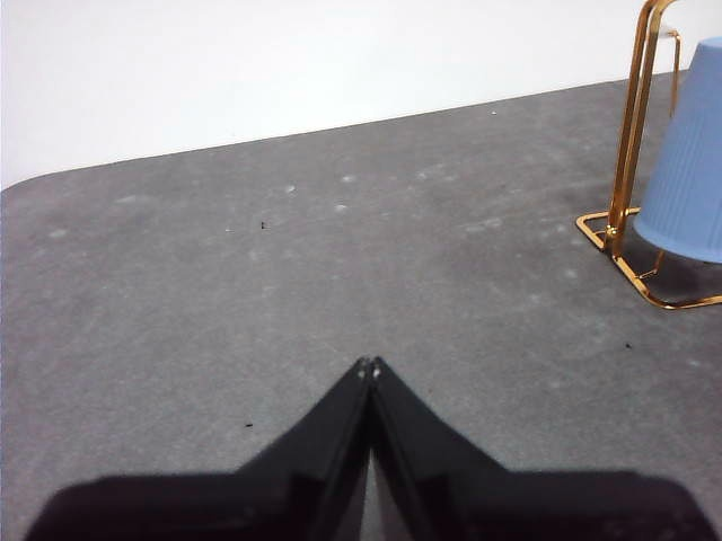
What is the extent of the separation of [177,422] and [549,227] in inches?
12.31

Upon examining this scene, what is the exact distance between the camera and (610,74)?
75.6 centimetres

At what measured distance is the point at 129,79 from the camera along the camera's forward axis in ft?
2.13

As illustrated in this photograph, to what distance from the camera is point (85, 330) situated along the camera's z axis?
0.37 metres

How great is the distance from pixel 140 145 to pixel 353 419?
69.2cm

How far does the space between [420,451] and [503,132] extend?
59.2 centimetres

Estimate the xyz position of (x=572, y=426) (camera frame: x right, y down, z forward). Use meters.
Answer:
(0.102, 0.078, 0.258)

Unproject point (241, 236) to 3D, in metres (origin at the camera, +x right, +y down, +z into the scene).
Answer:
(-0.117, -0.033, 0.471)

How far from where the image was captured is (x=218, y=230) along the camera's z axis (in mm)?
487

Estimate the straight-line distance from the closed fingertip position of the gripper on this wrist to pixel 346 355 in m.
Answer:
0.19

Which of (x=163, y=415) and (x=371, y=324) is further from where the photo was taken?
(x=371, y=324)

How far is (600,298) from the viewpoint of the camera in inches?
13.33

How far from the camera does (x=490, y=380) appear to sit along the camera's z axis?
289 mm

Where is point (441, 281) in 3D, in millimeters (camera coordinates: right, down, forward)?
(53, 7, 375)

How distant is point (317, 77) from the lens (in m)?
0.69

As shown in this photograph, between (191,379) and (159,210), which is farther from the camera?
(159,210)

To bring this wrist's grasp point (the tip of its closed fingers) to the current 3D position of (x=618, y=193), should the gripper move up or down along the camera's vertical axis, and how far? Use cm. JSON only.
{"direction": "up", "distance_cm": 8.1}

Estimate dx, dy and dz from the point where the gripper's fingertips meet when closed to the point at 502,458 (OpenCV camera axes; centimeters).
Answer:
(6.4, 6.3, 11.4)

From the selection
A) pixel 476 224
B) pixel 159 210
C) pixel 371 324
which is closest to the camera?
pixel 371 324

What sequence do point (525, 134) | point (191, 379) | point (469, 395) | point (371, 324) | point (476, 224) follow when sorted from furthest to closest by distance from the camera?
1. point (525, 134)
2. point (476, 224)
3. point (371, 324)
4. point (191, 379)
5. point (469, 395)

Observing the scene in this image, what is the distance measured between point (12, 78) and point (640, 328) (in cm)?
72.9

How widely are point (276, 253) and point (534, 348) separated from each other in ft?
0.76

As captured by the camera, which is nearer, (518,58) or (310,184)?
(310,184)

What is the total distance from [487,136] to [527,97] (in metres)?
0.17

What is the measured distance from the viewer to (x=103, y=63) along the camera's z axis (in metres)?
0.64

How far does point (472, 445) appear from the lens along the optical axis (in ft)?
0.29

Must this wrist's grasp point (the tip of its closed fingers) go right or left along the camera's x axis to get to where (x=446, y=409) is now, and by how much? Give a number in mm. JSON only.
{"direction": "right", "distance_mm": 41}
